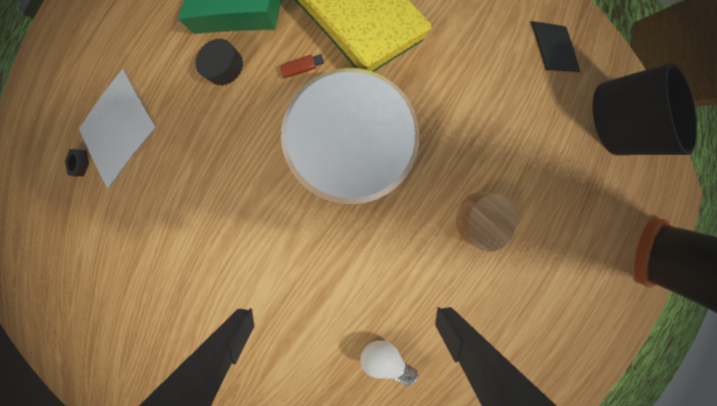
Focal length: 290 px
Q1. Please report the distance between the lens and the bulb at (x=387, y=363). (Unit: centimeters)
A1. 18.8 centimeters

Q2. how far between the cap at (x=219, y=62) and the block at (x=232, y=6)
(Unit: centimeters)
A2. 4.3 centimeters

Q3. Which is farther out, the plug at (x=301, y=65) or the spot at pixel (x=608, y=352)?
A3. the spot at pixel (x=608, y=352)

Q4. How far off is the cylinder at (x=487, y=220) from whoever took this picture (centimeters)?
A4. 18.8 centimeters

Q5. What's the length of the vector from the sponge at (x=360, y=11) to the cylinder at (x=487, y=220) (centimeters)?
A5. 17.0 centimeters

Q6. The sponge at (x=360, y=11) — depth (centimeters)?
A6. 16.5 centimeters

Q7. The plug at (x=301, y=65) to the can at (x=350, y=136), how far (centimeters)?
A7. 7.2 centimeters

